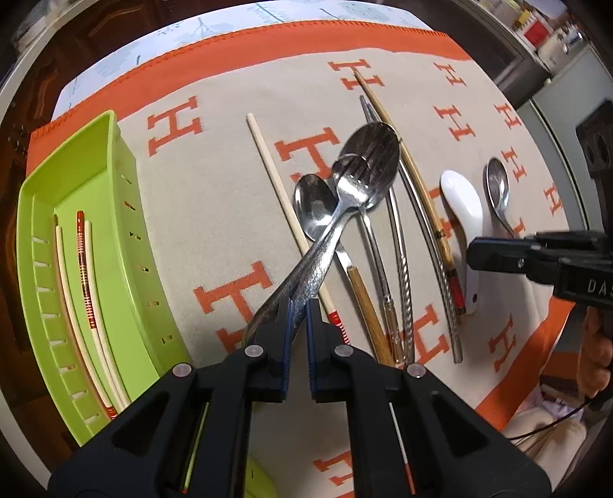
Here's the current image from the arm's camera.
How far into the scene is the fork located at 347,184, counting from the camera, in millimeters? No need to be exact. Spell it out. one hundred forty-two millimetres
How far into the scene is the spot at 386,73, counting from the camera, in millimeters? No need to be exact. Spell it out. one hundred eighty-nine millimetres
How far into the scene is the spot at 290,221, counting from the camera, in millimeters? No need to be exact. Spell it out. one hundred forty-four millimetres
